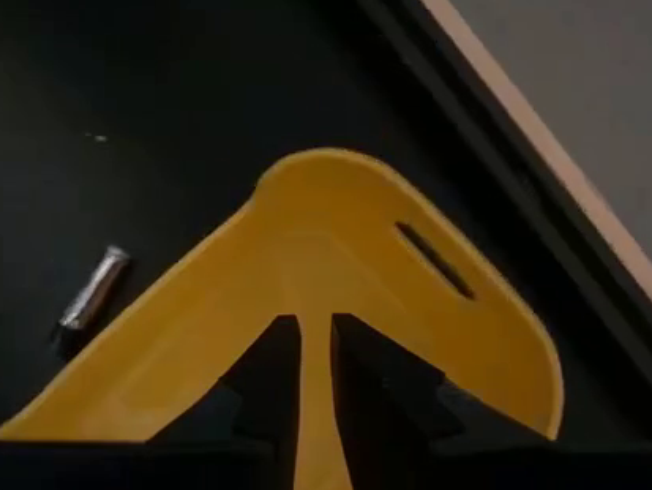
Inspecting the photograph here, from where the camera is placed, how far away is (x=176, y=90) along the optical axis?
0.191 m

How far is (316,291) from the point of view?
183mm

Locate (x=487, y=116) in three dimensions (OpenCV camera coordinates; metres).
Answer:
(0.057, -0.046, 0.193)

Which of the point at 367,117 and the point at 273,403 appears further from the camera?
the point at 367,117

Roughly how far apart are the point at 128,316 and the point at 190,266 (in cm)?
2.6

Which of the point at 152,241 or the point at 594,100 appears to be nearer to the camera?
the point at 152,241

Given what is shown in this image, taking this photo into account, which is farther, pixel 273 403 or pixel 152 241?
pixel 152 241

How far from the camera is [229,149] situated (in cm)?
19.2

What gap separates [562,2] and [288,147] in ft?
0.431

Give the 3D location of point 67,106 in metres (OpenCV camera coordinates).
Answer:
(-0.098, -0.053, 0.183)

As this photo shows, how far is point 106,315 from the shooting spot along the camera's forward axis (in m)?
0.178

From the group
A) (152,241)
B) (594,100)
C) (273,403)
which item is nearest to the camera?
(273,403)

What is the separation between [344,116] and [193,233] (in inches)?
2.90

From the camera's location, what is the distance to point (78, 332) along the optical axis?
17.2 cm

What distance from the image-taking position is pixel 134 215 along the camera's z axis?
0.184 metres

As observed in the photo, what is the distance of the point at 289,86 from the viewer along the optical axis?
19.9 cm

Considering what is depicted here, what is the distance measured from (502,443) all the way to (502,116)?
0.514ft

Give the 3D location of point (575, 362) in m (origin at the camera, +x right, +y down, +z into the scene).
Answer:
(0.091, 0.044, 0.203)

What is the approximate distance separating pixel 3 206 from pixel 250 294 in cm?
9.8

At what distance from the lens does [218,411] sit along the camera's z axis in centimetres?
6.3

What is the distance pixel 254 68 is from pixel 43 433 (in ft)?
0.492

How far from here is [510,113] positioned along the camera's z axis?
0.194m

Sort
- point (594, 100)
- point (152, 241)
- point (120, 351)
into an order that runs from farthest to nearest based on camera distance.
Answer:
point (594, 100) > point (152, 241) > point (120, 351)
